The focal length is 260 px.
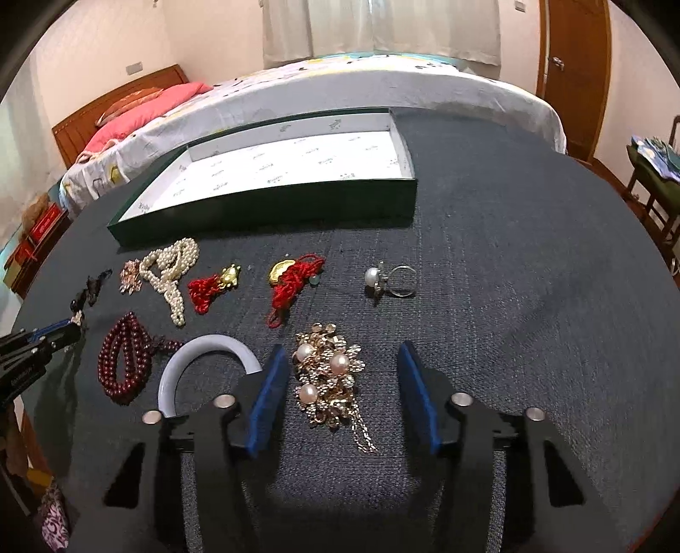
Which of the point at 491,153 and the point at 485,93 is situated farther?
the point at 485,93

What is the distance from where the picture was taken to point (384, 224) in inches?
7.52

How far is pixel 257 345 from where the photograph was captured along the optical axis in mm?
138

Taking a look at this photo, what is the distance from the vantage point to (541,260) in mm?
153

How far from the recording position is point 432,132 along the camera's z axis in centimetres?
32.8

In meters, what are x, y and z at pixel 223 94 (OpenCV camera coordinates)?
(-0.417, -0.665, 0.655)

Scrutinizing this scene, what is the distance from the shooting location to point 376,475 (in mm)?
91

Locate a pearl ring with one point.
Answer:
[389, 279]

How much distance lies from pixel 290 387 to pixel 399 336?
6.2 cm

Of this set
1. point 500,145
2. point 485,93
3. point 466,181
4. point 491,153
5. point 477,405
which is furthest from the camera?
point 485,93

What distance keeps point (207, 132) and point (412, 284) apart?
685 mm

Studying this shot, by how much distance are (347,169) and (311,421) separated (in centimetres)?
23.1

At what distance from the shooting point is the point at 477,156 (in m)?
0.266

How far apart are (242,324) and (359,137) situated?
0.923 ft

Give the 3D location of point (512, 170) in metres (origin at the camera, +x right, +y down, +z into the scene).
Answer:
(0.204, -0.138, 0.243)

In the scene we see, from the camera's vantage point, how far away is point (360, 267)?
166mm

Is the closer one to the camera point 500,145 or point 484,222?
point 484,222

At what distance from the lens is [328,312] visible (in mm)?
148
